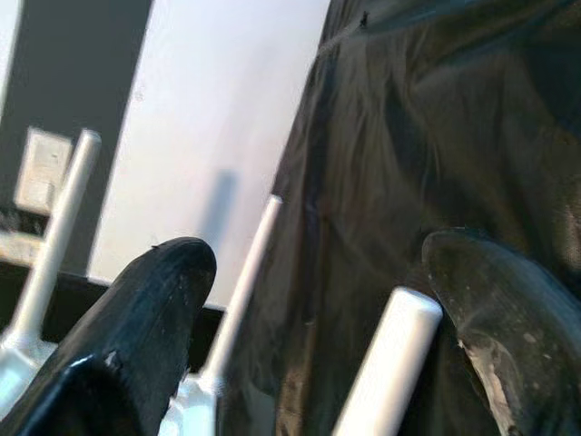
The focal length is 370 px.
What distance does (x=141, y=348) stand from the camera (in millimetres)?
60

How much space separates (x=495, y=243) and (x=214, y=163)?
2.534 feet

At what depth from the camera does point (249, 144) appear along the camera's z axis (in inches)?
31.84

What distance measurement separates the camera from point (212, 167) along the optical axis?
813 mm

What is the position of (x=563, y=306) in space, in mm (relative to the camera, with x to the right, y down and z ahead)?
(46, 16, 61)

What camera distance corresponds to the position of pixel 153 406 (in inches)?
2.60

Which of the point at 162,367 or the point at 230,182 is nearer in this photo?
the point at 162,367

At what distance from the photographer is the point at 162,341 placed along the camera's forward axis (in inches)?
2.66

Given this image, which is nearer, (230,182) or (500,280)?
(500,280)

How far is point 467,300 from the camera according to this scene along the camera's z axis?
0.083m

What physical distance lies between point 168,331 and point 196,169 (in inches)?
30.41

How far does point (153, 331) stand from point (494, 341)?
0.066m

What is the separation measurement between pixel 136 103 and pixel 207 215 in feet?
0.922

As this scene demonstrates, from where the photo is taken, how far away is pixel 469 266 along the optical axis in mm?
82

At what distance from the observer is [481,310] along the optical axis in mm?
77

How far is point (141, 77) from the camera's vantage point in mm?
766

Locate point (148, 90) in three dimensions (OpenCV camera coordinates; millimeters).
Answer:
(-299, -260, 771)

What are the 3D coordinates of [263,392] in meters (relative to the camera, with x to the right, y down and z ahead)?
(-0.029, 0.197, 0.401)
